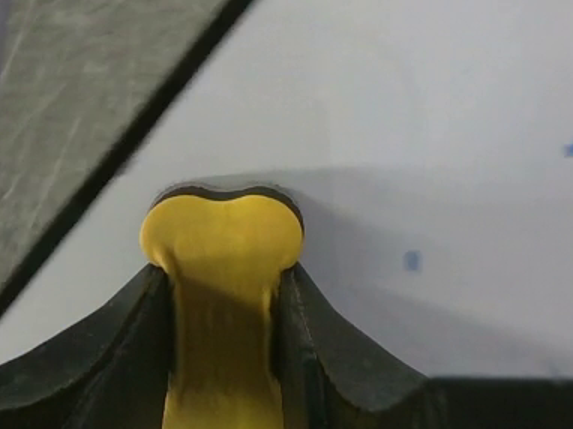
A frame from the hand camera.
Of pixel [42, 135] and the yellow bone-shaped eraser near [221, 257], the more distant from the viewpoint is pixel [42, 135].
As far as I can tell, pixel [150, 342] is 92 millimeters from the camera.
In this photo, of pixel [84, 242] and pixel [330, 318], the one closer to the camera is pixel [330, 318].
Of pixel [74, 114] and pixel [297, 344], the one farther from the camera is pixel [74, 114].
Pixel [459, 15] lies at roughly 147 millimeters from the camera.
